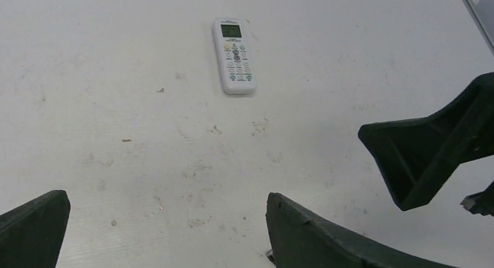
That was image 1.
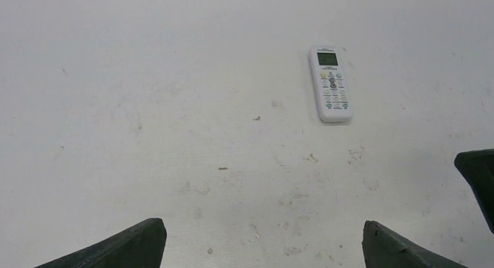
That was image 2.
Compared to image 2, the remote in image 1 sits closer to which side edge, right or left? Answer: Left
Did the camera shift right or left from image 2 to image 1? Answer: Right
